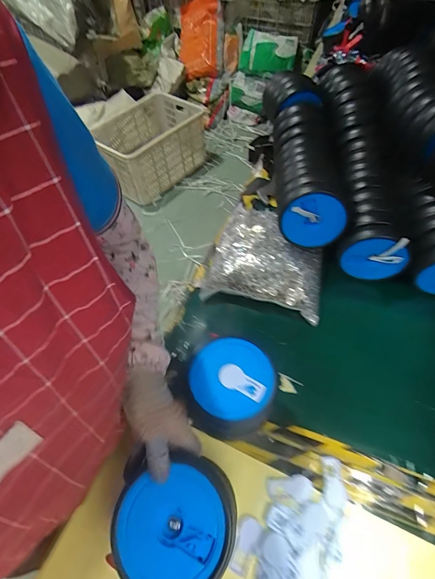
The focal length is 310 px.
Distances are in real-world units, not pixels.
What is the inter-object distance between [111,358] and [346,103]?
0.79 meters

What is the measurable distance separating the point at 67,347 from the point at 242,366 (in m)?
0.26

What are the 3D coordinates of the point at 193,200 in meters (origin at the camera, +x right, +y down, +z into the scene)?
(-0.143, -0.542, 1.884)

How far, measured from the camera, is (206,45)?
2.17 m

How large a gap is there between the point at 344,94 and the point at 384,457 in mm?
796

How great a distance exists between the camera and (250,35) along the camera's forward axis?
2099mm

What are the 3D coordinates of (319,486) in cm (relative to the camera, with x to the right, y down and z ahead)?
(15.0, 29.0, 45.6)

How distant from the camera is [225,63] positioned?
2177 mm

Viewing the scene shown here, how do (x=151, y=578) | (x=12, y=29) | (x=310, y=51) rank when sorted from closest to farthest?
(x=12, y=29), (x=151, y=578), (x=310, y=51)

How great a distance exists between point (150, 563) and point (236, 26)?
2.78 meters

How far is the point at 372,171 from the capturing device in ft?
2.17

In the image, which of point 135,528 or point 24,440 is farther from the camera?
point 135,528

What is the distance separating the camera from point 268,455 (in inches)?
19.01

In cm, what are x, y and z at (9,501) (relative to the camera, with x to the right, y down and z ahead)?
(-16.1, 16.5, 24.1)

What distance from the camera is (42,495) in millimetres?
265

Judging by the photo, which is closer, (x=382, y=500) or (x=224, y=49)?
(x=382, y=500)

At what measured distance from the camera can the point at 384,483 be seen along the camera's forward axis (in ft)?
1.50

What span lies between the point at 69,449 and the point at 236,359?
0.776ft

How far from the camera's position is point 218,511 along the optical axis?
0.34 m

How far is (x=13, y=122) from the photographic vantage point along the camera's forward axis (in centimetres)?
17.6

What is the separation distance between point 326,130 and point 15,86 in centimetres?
73.2

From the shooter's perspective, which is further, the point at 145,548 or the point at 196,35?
the point at 196,35

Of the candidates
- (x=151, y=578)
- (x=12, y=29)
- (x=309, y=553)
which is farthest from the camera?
(x=309, y=553)
